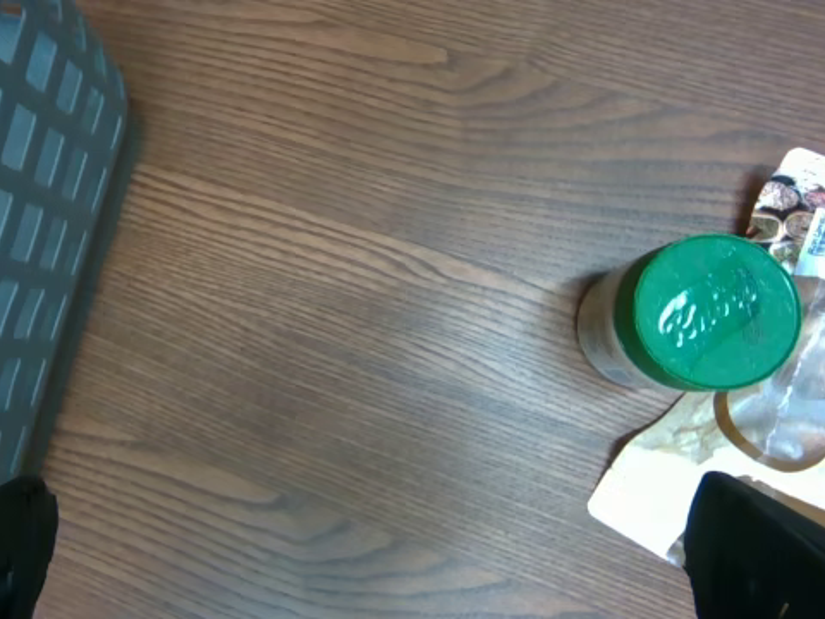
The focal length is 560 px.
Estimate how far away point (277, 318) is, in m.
0.333
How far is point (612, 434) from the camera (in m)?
0.305
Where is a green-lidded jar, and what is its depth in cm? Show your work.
Position in the image: (688, 320)
Endpoints: (689, 238), (689, 389)
Span in the image = 389 − 238 = 151 px
True span ≈ 6.3 cm
Depth = focal length × true span / span in the image = 560 × 6.3 / 151 = 23.4 cm
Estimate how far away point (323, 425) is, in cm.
32.3
